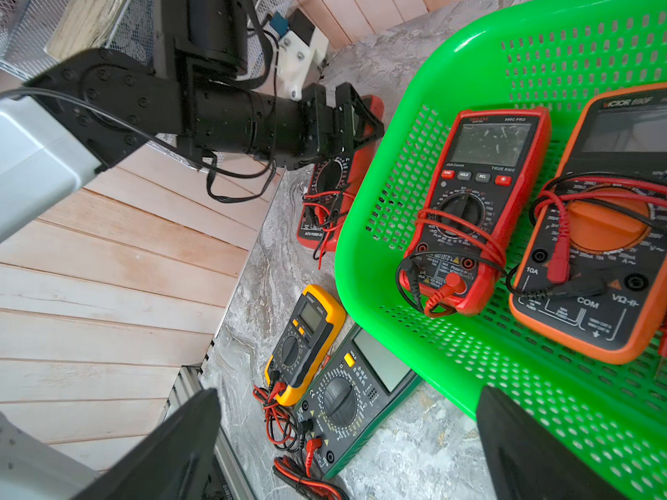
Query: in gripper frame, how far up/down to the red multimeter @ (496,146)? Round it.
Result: Up by 5 cm.
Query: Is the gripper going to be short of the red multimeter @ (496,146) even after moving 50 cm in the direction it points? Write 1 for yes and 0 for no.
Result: 0
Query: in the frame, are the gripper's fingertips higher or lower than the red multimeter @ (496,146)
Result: Lower.
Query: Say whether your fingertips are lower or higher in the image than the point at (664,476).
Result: Higher.
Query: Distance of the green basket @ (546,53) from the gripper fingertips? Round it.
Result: Roughly 28 cm.
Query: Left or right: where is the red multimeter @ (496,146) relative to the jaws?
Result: Right.
